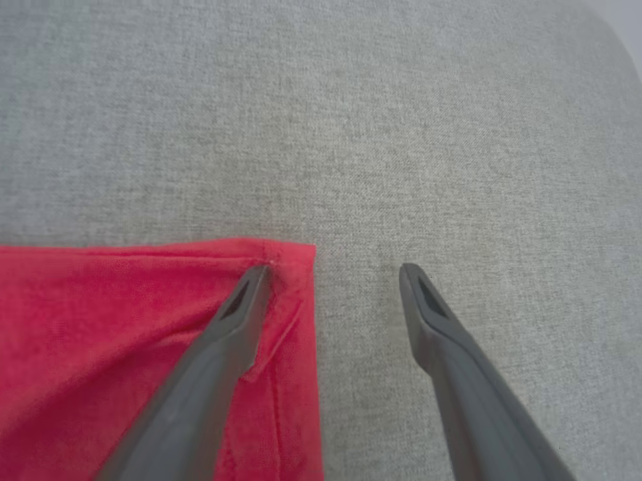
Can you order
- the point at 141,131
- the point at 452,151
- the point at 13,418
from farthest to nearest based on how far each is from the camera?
the point at 452,151, the point at 141,131, the point at 13,418

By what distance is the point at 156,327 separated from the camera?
9.7cm

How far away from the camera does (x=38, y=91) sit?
107 mm

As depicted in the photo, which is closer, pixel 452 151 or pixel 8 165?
pixel 8 165

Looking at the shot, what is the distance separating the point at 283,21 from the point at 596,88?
0.186 meters

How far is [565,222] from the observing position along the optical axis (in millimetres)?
144

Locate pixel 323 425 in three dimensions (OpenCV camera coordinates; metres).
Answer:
(0.001, 0.056, 0.095)

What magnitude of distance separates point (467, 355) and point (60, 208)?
4.52 inches

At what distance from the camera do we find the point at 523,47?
0.586ft

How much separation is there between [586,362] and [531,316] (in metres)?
0.033

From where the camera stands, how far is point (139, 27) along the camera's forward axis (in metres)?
0.123

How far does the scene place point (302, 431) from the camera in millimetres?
92

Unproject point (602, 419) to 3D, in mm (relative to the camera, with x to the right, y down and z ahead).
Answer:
(116, 74, 119)

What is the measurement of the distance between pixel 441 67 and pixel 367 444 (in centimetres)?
16.1

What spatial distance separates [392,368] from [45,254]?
0.108m

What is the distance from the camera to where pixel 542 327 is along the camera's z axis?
0.123 metres

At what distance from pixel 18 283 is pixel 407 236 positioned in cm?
11.9

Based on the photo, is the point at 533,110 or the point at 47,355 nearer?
the point at 47,355

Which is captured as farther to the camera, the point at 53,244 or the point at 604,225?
the point at 604,225

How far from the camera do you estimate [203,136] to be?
11.4 centimetres

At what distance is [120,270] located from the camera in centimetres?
10.0

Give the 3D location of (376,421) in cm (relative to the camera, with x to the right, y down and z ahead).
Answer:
(1.7, 5.7, 9.8)

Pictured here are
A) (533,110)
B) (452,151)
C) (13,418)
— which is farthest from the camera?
(533,110)
